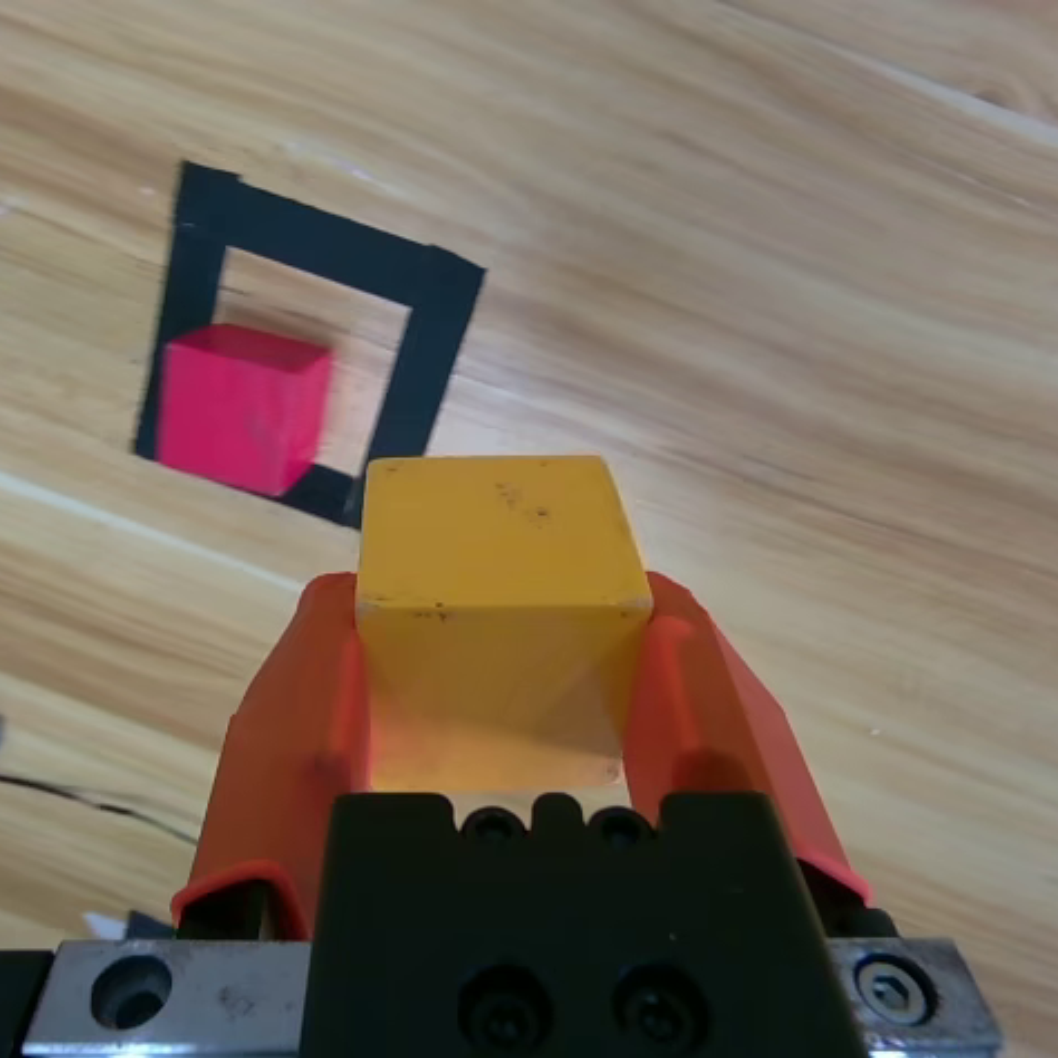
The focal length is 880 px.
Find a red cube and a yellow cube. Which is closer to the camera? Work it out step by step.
Red cube: pixel (242, 396), depth: about 25.8 cm
Yellow cube: pixel (505, 597), depth: about 12.0 cm
Compare the depths: 12.0 < 25.8
Closer: yellow cube
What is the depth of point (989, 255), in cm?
25.2
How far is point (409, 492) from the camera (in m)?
0.136
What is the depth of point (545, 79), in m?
0.251
